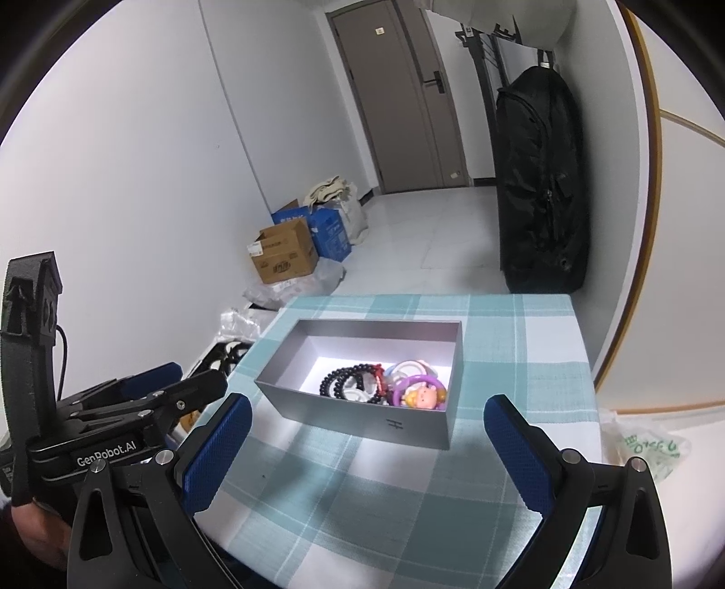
1. Give me the range from the camera to point (198, 467).
a: 5.9 cm b: 3.8 cm
a
2. Give me the range from the camera to point (209, 362).
a: 194.0 cm b: 102.7 cm
b
3. Give me the range from the camera to point (488, 136).
a: 334.7 cm b: 180.9 cm
b
4. Give me the range from the camera to point (457, 155).
a: 483.1 cm b: 313.0 cm c: 202.8 cm
c
